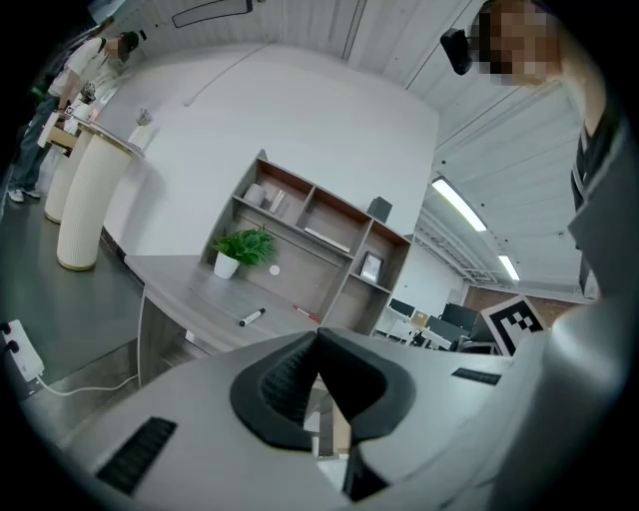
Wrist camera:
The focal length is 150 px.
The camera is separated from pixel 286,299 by 740 mm.
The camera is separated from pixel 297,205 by 761 mm.
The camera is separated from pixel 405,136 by 872 mm.
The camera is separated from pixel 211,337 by 257 mm.
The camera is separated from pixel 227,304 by 409 mm.
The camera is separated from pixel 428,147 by 898 mm.
